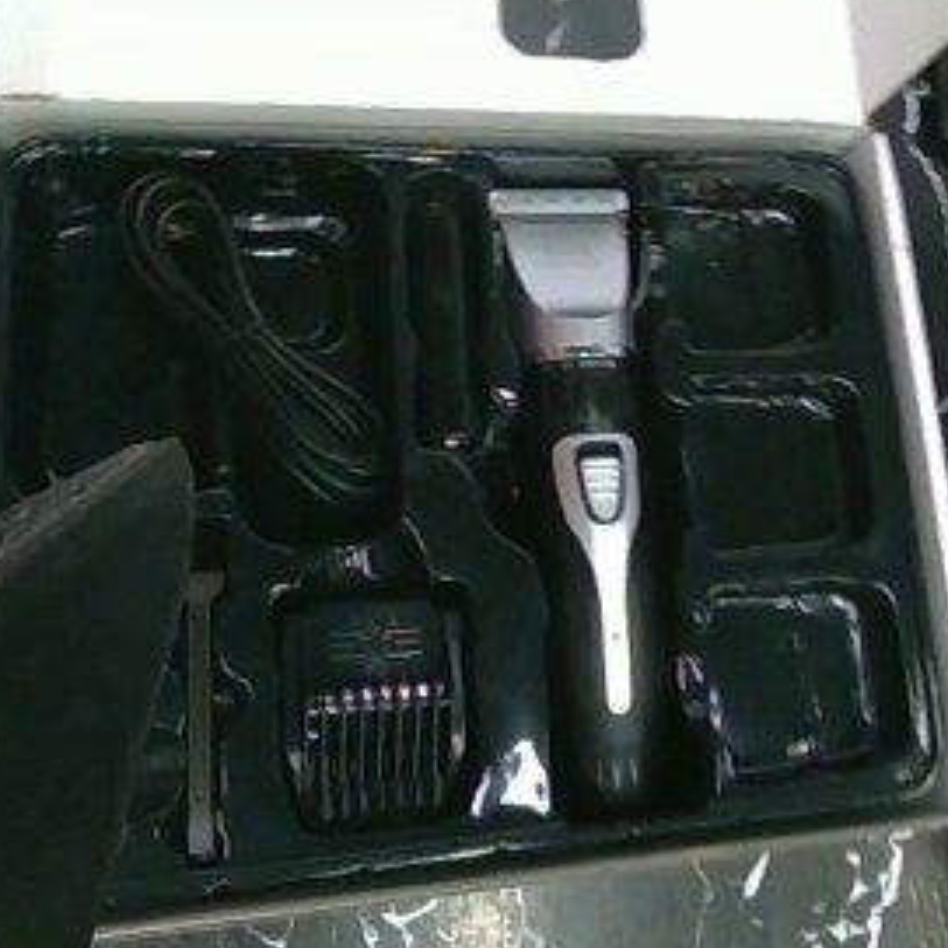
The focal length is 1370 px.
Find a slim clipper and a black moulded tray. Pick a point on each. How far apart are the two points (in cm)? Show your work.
Slim clipper: pixel (568, 239), depth ≈ 41.2 cm
Black moulded tray: pixel (771, 390), depth ≈ 41.2 cm
Difference across the image ≈ 7.6 cm
Depth difference = 41.2 − 41.2 = 0.0 cm
Total distance = √(difference across the image² + depth difference²) = √(7.6² + 0.0²) = 7.6 cm
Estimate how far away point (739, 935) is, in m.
0.405
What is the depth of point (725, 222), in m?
0.432
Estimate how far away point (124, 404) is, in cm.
39.1
